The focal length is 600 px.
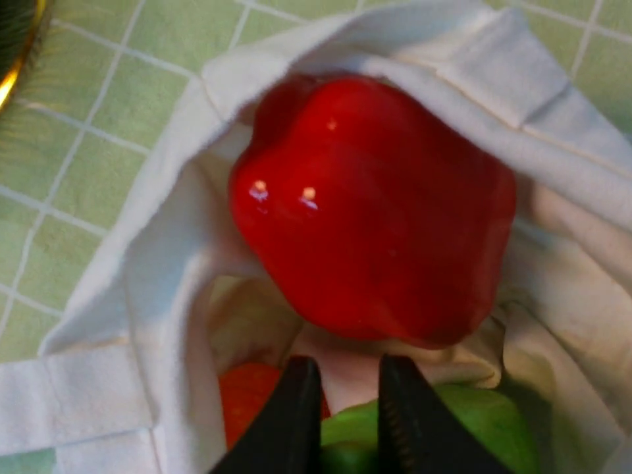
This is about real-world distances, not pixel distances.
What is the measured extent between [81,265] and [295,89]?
0.157 meters

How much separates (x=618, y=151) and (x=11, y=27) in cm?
26.4

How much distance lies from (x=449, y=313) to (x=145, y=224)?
0.085 meters

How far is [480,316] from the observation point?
0.592 ft

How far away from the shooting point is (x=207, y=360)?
0.531 ft

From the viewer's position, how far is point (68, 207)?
0.270m

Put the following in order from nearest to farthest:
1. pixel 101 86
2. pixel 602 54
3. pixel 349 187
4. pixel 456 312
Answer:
pixel 349 187 → pixel 456 312 → pixel 602 54 → pixel 101 86

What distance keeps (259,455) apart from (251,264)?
4.13 inches

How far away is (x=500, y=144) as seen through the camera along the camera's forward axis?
136mm

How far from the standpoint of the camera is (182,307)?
0.158m

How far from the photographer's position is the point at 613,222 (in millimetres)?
128

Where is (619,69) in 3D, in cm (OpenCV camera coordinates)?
(12.9, -7.1, 25.4)

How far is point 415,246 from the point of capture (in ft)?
0.483

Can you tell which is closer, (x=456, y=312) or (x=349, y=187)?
(x=349, y=187)

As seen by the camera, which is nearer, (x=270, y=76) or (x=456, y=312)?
(x=270, y=76)

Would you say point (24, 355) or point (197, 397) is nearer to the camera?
point (197, 397)

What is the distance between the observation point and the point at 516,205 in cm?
19.7

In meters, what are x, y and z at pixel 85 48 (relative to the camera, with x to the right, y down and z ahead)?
(-0.106, -0.087, 0.280)

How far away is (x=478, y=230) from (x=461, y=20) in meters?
0.053

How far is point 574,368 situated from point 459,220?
0.236 feet

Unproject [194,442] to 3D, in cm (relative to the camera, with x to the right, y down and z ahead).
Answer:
(-3.1, 5.2, 15.0)

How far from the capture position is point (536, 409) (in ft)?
0.661

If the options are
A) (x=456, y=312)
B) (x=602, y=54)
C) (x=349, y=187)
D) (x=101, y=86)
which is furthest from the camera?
(x=101, y=86)
